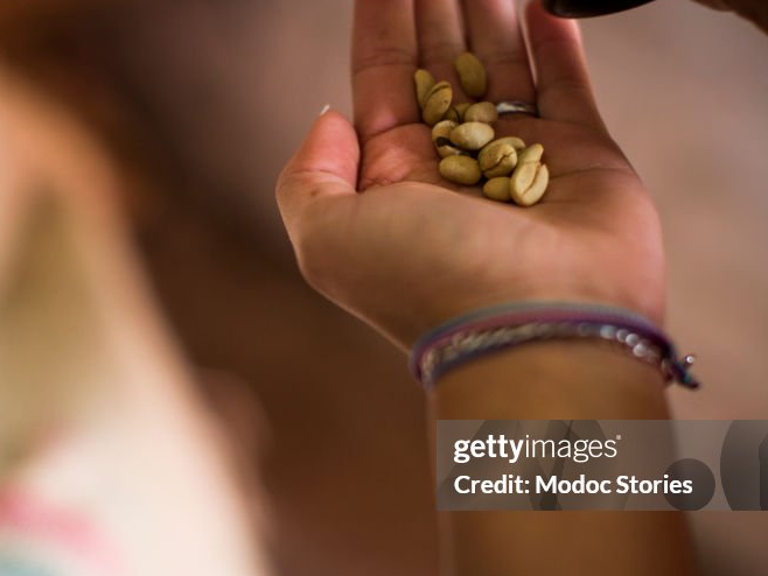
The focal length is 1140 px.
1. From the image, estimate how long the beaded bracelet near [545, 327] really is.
64 mm
